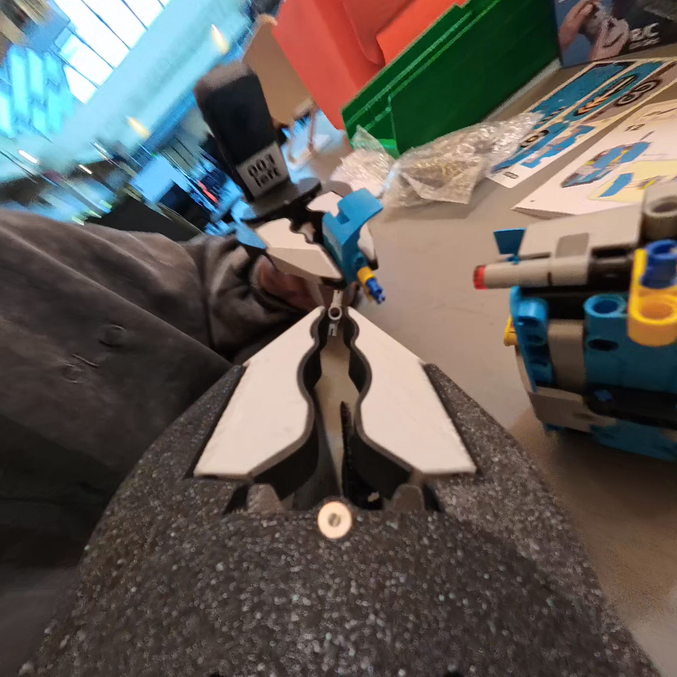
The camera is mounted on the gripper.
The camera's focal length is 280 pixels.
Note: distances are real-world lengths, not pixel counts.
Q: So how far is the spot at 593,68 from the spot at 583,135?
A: 133 mm
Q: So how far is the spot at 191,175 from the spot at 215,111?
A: 5999 mm
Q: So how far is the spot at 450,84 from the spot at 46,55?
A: 5353 mm
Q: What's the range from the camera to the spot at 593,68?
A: 316 mm
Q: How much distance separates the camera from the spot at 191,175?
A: 4953 mm
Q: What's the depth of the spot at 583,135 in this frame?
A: 265 mm
